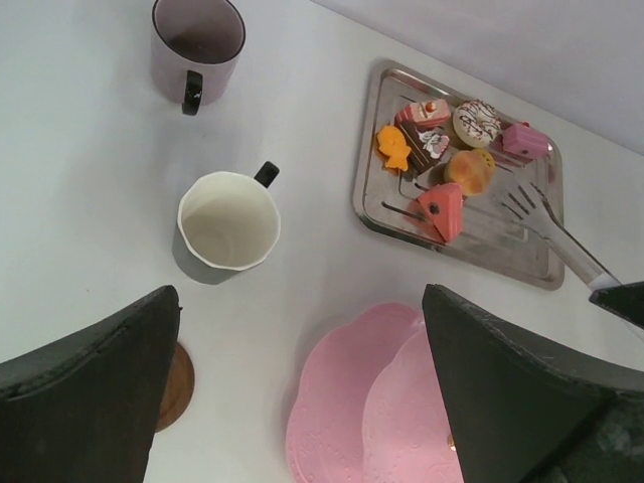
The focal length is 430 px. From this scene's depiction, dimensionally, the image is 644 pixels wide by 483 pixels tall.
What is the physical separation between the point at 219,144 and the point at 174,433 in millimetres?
300

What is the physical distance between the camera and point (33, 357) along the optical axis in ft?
0.281

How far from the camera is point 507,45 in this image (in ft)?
2.073

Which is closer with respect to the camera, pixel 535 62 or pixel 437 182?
pixel 437 182

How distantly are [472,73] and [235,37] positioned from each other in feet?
1.350

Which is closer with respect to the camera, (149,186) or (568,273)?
(149,186)

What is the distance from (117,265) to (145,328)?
1.069 feet

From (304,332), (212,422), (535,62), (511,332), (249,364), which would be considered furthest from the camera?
(535,62)

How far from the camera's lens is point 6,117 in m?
0.399

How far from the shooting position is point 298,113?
0.537 m

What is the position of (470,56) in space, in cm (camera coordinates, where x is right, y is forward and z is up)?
(22.3, 65.8, 27.8)

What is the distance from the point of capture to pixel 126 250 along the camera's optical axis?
41.2 centimetres

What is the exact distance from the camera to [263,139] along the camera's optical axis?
19.95 inches

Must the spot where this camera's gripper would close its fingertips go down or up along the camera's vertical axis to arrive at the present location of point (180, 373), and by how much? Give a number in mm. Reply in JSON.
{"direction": "down", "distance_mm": 106}

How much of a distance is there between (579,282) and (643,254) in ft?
0.596

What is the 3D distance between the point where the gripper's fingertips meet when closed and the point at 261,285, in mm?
316

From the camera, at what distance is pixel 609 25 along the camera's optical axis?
1.924 feet

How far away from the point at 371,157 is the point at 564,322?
365 millimetres

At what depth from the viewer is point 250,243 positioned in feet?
1.318

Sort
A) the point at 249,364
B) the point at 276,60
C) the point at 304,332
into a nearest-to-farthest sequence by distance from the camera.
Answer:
the point at 249,364
the point at 304,332
the point at 276,60

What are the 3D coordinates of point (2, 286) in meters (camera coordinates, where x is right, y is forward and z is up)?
(-0.278, 0.362, -0.039)

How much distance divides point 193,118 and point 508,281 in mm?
461

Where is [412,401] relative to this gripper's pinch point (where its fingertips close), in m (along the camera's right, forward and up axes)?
(0.084, 0.224, -0.120)

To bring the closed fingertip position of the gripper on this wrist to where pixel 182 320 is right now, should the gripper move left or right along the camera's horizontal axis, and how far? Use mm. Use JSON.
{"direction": "left", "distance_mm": 129}

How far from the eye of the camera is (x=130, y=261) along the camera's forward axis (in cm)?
41.1

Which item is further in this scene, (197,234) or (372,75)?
(372,75)

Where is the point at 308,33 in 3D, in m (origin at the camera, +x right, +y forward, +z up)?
(-0.019, 0.576, 0.277)
